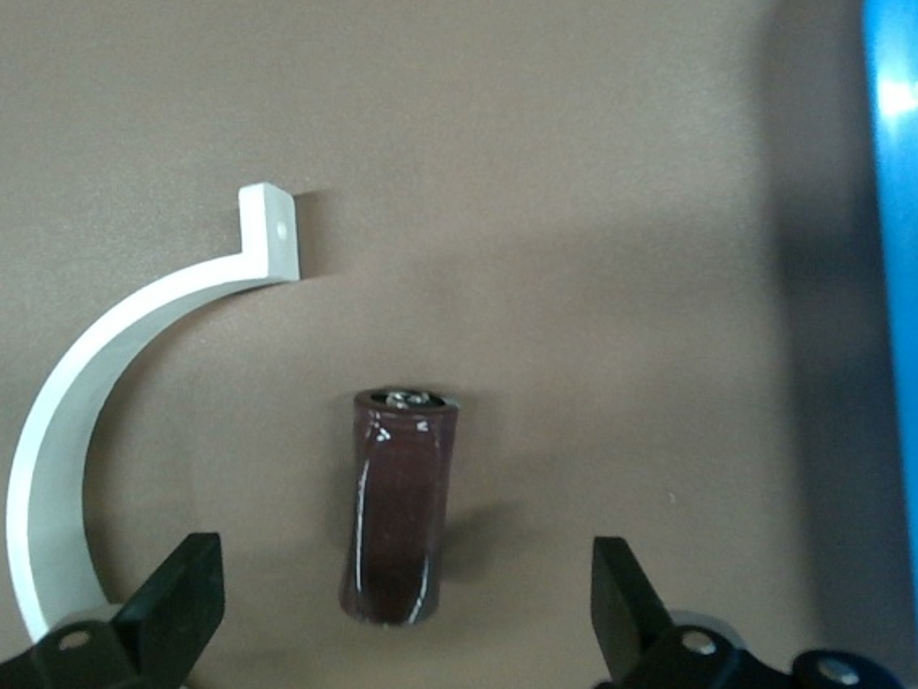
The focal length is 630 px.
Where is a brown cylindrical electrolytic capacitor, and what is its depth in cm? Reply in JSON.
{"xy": [399, 506], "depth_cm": 16.8}
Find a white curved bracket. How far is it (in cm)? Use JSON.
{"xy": [59, 440], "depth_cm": 18.1}
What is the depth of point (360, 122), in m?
0.184
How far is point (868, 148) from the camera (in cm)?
17.6
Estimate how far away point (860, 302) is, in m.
0.181
